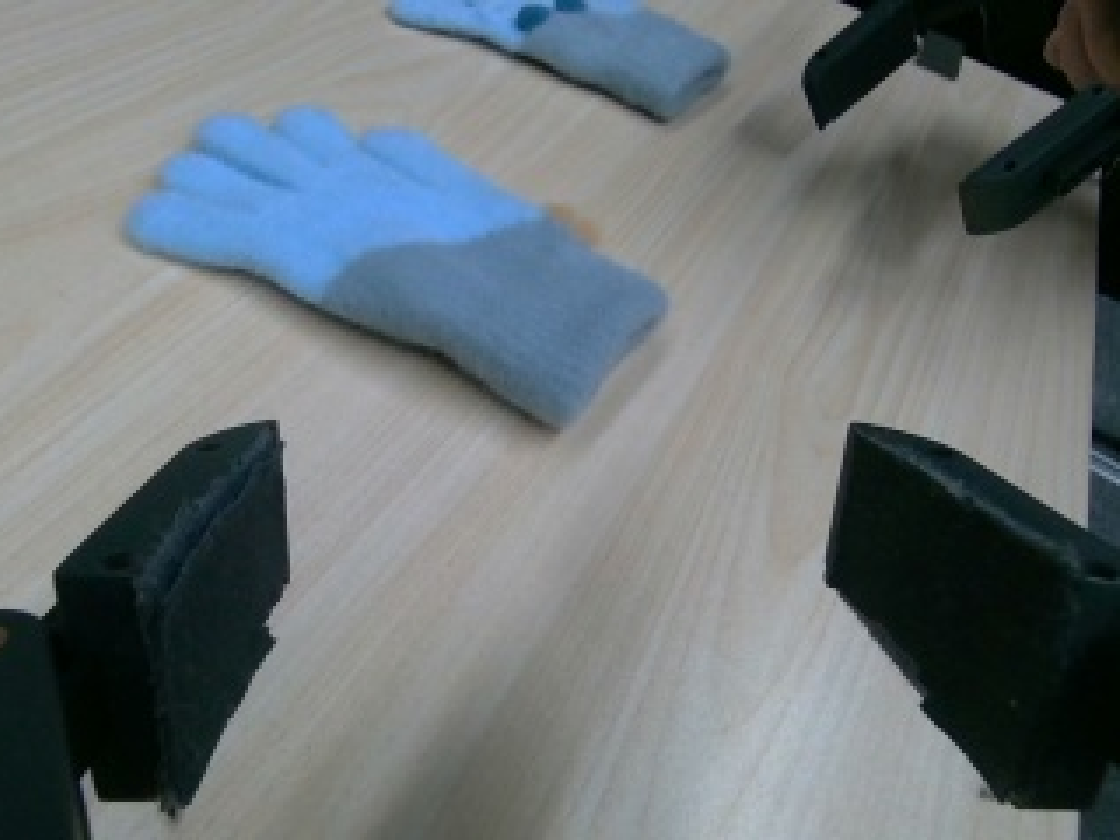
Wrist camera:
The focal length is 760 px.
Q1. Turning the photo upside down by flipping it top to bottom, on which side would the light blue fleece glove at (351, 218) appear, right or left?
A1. Left.

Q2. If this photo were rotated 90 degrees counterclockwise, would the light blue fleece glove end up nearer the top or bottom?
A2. Bottom.

